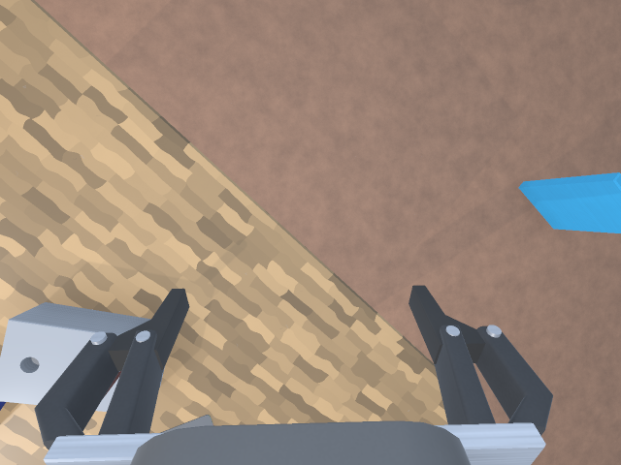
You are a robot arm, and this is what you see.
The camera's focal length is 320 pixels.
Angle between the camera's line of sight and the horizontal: 78°
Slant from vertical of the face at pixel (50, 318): 0°
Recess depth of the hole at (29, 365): 0.01 meters
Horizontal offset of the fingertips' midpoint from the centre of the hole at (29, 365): 0.18 meters
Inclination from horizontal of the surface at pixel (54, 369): 0°
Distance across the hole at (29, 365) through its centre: 0.01 meters
